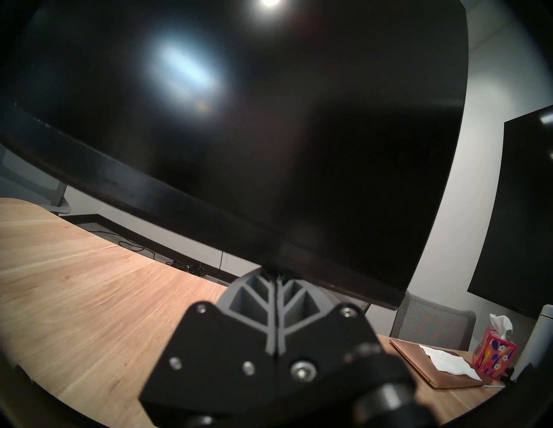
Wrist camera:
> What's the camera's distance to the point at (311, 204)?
Estimated at 10.3 centimeters.
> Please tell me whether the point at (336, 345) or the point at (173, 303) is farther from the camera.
The point at (173, 303) lies farther out.
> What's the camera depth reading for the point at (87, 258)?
Roughly 34.8 centimeters.
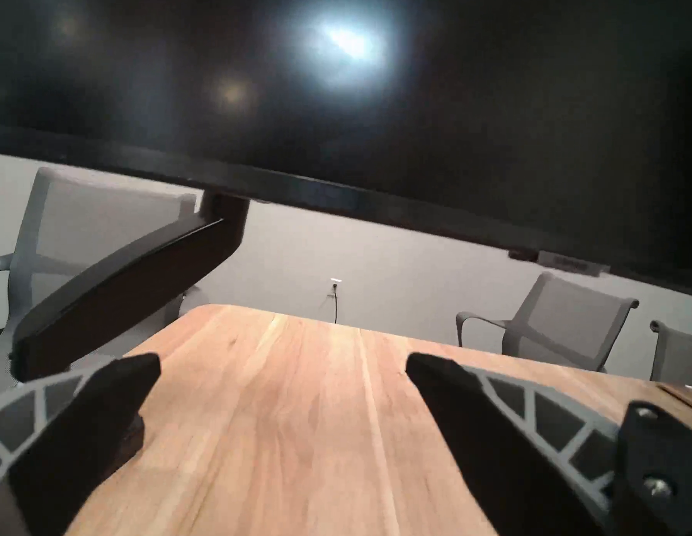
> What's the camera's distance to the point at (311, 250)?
Estimated at 250.2 centimeters.
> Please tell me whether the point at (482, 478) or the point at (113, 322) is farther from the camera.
The point at (113, 322) lies farther out.
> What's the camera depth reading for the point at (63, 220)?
Roughly 88.5 centimeters.
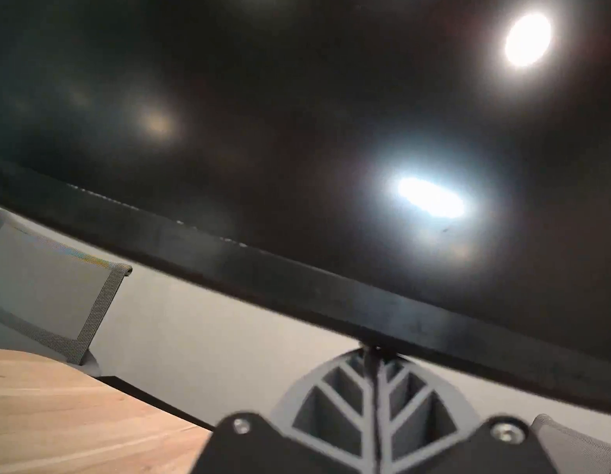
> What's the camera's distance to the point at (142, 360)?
Estimated at 277.9 centimeters.
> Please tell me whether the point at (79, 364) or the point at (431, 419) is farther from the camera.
The point at (79, 364) lies farther out.
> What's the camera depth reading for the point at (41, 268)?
Roughly 106.3 centimeters.
